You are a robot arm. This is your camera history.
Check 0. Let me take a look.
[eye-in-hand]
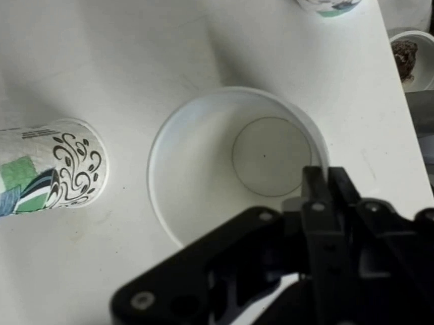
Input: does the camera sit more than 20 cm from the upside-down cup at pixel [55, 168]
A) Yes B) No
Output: A) Yes
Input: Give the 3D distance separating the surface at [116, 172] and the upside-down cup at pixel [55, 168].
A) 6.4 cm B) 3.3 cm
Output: A) 6.4 cm
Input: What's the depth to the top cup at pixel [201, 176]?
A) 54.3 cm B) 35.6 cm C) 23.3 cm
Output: C) 23.3 cm
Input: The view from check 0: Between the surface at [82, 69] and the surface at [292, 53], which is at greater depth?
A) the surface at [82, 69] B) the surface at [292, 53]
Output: A) the surface at [82, 69]
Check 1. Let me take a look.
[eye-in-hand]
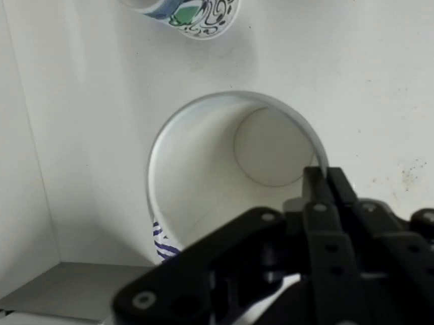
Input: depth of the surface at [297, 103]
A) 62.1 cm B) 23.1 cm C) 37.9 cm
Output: C) 37.9 cm
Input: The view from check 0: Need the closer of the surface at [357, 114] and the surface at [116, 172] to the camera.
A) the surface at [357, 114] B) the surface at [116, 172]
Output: A) the surface at [357, 114]
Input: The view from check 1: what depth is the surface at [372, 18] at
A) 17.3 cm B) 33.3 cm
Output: B) 33.3 cm
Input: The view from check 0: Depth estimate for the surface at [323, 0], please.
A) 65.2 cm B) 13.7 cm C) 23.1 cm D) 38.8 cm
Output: C) 23.1 cm
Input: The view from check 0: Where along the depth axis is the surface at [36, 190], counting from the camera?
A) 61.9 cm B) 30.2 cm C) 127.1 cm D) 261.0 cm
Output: B) 30.2 cm
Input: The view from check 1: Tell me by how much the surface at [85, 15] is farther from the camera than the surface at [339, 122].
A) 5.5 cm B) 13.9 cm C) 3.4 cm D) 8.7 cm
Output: D) 8.7 cm
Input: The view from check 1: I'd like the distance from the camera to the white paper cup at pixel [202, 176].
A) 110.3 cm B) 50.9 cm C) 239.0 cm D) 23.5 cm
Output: D) 23.5 cm
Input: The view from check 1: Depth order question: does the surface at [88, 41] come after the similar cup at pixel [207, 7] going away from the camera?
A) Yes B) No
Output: A) Yes
